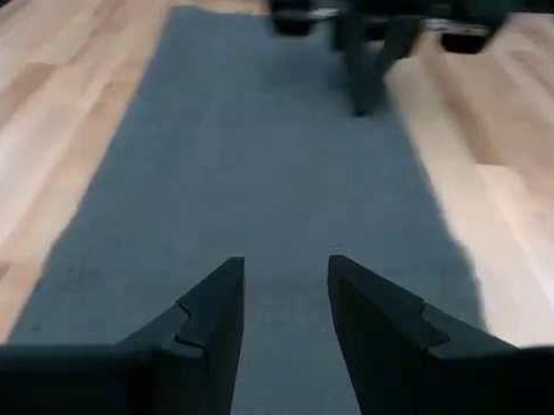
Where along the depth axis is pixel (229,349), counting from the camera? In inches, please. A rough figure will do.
approx. 3 in
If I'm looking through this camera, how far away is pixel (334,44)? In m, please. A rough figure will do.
approx. 0.33 m
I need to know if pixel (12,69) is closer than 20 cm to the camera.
no
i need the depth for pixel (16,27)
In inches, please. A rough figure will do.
approx. 16 in
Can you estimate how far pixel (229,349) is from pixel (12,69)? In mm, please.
approx. 395 mm
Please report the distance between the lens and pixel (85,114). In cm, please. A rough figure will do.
approx. 30 cm
